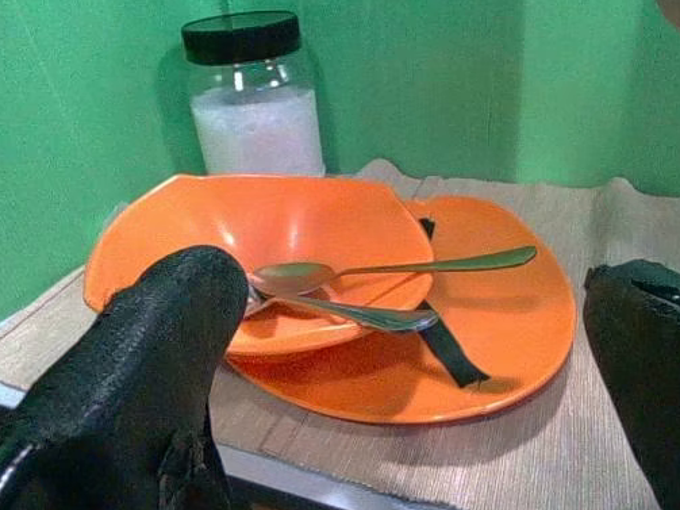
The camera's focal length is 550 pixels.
Point to a jar. Write 'can't see it' for anything that's not in the picture. -> x=254, y=96
Quick check: how far is point x=379, y=425 from point x=610, y=332? Round it. -> 7 inches
Where in the image do you see a spoon, and how far from the camera (in inches)? Write 'can't see it' for anything that's not in the picture. -> x=390, y=269, 12 inches
Say the depth of point x=665, y=130. Round it. -> 16 inches
Give the pixel coordinates of an orange bowl. Write 'can't see it' for anything that's not in the picture. -> x=260, y=238
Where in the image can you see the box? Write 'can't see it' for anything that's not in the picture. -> can't see it
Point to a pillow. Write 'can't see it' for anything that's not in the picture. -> can't see it
